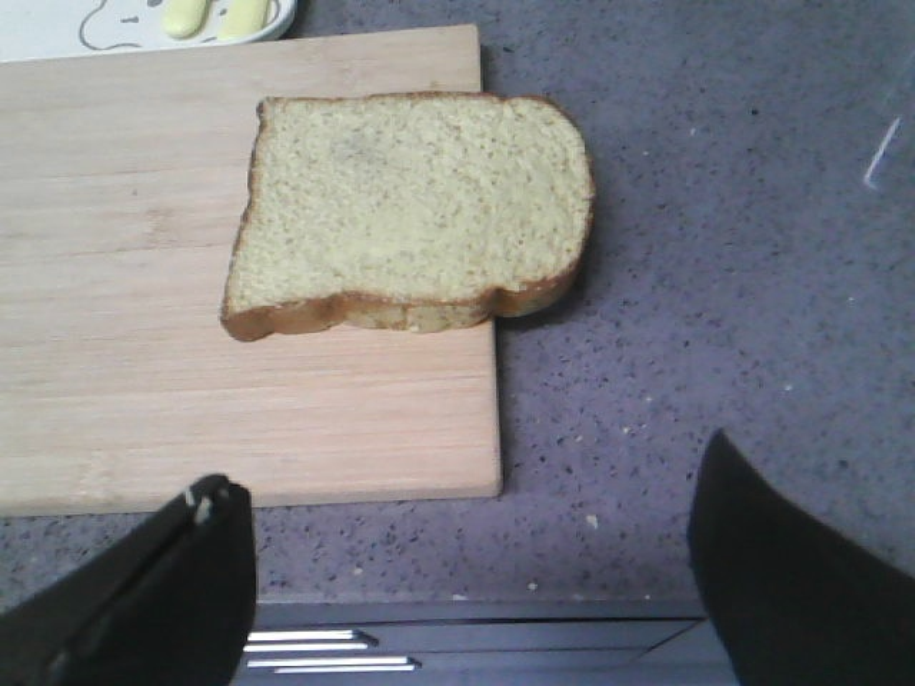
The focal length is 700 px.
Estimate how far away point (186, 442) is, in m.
0.257
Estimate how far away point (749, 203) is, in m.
0.306
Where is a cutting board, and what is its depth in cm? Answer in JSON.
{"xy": [132, 396], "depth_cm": 26.8}
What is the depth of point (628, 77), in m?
0.352
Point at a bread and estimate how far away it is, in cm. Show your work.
Pixel: (415, 210)
Endpoints: (242, 220), (591, 206)
Size in the image = √((591 − 242)² + (220 − 206)²) = 349 px
True size ≈ 13.9 cm
Distance from the camera = focal length × true size / size in the image = 700 × 13.9 / 349 = 27.9 cm
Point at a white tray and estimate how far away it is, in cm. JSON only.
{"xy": [39, 29], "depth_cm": 40.9}
